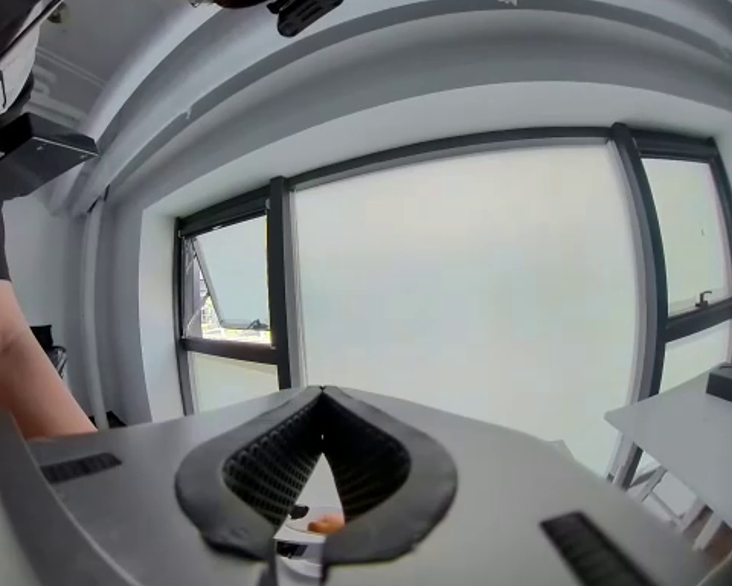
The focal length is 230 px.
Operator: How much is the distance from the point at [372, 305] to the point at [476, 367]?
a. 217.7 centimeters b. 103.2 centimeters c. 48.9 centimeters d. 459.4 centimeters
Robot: c
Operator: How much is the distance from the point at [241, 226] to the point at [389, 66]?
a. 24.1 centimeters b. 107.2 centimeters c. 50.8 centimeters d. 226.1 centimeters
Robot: b
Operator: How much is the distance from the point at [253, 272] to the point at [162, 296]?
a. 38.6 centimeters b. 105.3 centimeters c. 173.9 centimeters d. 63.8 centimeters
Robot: d
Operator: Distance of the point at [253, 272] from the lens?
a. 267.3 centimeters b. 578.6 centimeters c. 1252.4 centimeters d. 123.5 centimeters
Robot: d
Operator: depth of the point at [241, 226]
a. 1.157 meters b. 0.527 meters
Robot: a
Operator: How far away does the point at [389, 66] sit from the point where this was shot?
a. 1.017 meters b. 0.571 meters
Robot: b
